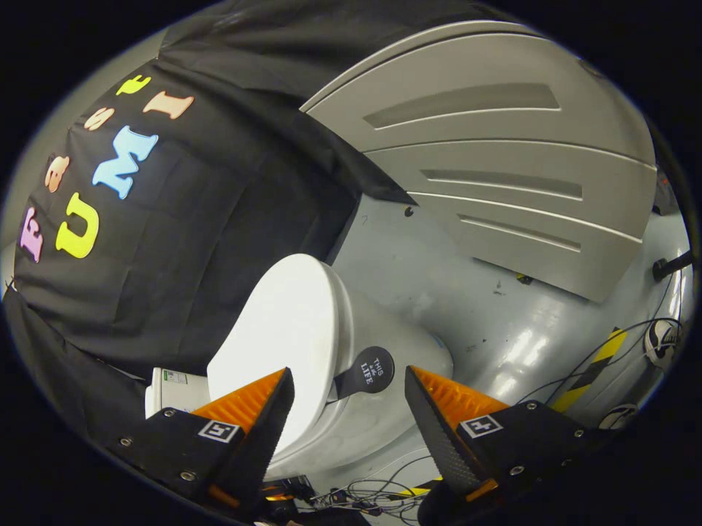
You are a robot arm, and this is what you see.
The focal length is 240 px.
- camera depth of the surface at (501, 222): 28.9 cm
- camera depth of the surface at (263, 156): 94.1 cm
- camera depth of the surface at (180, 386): 35.7 cm
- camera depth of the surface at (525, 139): 12.8 cm
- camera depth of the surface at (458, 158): 22.0 cm
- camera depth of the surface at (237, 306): 96.6 cm
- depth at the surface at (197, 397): 35.9 cm
